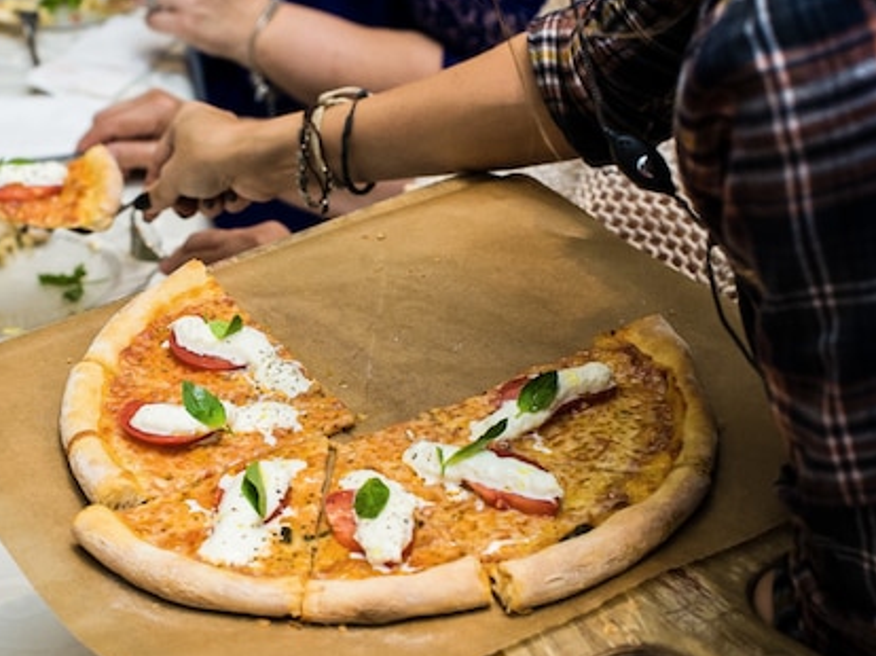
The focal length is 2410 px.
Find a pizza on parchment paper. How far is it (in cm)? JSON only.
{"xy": [377, 492], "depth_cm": 115.3}
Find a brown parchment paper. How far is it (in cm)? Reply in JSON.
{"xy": [384, 362], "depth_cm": 128.0}
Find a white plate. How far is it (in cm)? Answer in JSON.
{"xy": [1, 284], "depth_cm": 149.3}
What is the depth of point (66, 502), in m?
1.171
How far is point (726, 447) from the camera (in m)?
1.199
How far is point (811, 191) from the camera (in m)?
0.942
